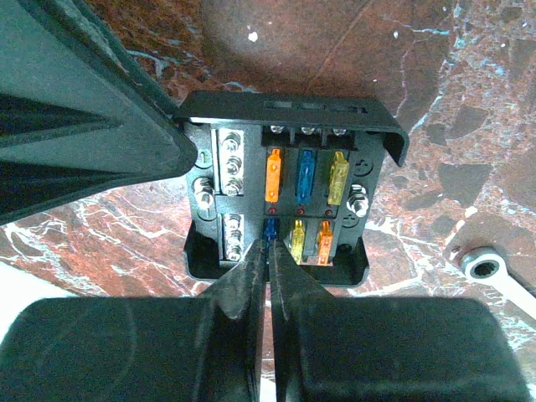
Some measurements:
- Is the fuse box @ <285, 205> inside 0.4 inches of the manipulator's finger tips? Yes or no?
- No.
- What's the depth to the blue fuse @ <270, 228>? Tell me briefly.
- Looks like 5.8 inches.
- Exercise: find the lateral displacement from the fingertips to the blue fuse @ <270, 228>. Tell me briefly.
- Best guess: 0.2 inches right.
